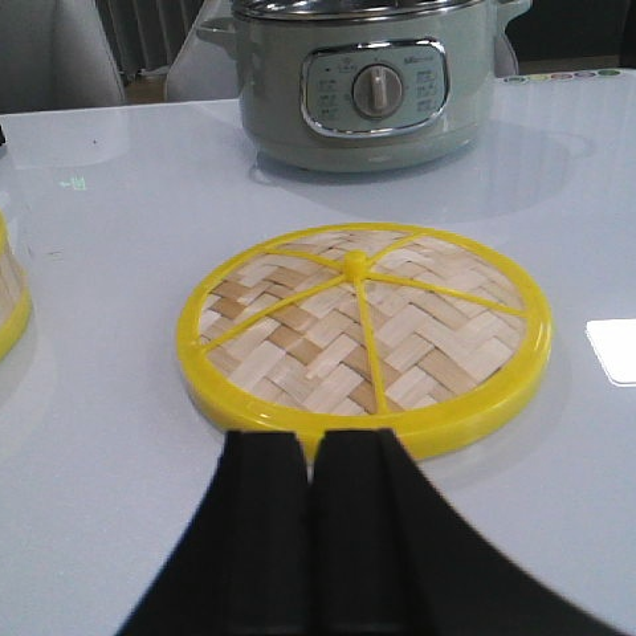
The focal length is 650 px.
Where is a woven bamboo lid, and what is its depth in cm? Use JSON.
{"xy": [408, 330], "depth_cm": 34.6}
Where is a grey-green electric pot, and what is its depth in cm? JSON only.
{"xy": [355, 85], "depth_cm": 52.3}
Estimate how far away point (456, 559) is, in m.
0.07
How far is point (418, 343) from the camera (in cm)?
33.9
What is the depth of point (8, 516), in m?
0.31
